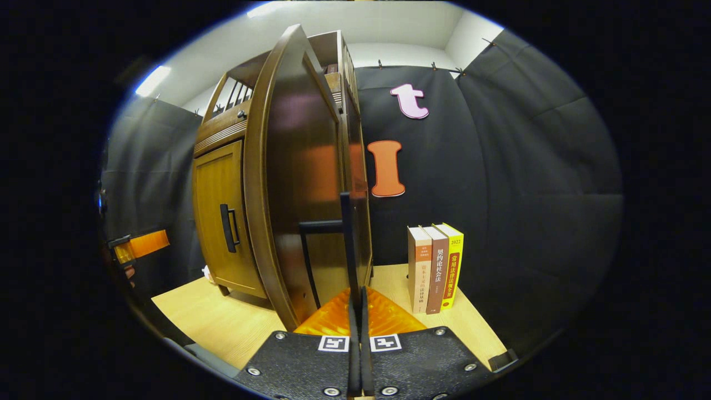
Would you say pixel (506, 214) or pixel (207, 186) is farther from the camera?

It would be pixel (506, 214).

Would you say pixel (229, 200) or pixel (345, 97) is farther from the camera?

It would be pixel (229, 200).

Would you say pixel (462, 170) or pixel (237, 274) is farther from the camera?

It would be pixel (462, 170).

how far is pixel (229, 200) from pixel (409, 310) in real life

Just about 647 mm.

